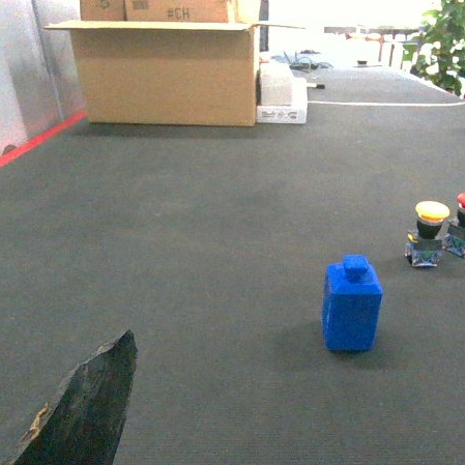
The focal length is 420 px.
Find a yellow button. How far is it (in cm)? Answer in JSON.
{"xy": [433, 211], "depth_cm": 50.3}
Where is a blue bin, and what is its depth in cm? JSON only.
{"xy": [352, 289], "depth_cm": 37.3}
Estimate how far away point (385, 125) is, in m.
1.182
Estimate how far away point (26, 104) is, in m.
1.007
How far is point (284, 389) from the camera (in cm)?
36.8
